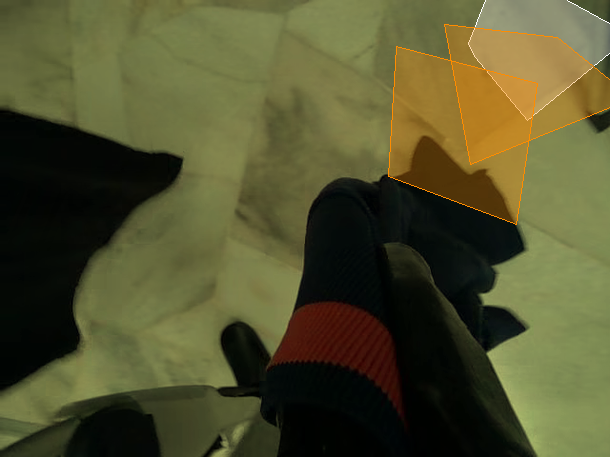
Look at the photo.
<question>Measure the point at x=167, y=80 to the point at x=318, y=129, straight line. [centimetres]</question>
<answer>31.1</answer>
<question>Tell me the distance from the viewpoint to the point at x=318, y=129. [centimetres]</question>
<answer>64.8</answer>
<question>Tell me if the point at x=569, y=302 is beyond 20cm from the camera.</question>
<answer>yes</answer>
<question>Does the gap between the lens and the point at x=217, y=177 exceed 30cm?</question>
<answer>yes</answer>
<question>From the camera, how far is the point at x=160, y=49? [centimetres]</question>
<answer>73.1</answer>
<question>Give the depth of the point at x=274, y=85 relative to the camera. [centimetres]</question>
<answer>67.1</answer>
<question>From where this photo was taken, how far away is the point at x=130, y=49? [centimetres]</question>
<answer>75.1</answer>
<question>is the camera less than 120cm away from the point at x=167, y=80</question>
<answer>yes</answer>
